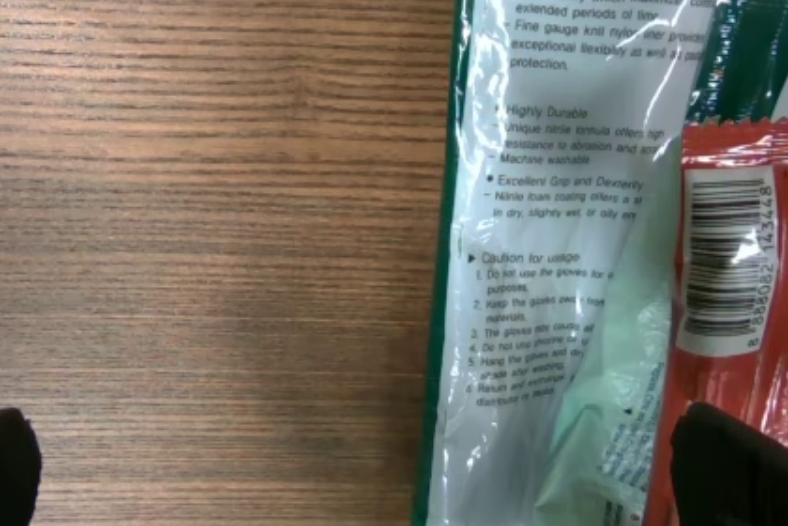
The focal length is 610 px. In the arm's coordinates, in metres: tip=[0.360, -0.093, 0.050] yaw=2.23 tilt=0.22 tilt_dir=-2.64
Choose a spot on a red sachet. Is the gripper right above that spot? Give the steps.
Red sachet: at (760, 213)
Where the gripper would land: (344, 308)
Gap right in the image ~ 0.066 m
Gap up in the image ~ 0.035 m
Image right, in the arm's axes = (cos(yaw), sin(yaw)) = (cos(2.23), sin(2.23)) = (-0.612, 0.790)
Image up, in the arm's axes = (-sin(yaw), cos(yaw)) = (-0.790, -0.612)
Move = gap right * image right + gap up * image up = 0.066 * (-0.612, 0.790) + 0.035 * (-0.790, -0.612) = (-0.068, 0.031) m
New position = tip + move = (0.360, -0.093) + (-0.068, 0.031) = (0.292, -0.062) m
Distance to move = sqrt((-0.068)**2 + 0.031**2) = 0.075 m
Lined up (within 0.02 m)? 0.075 >= 0.02, so no
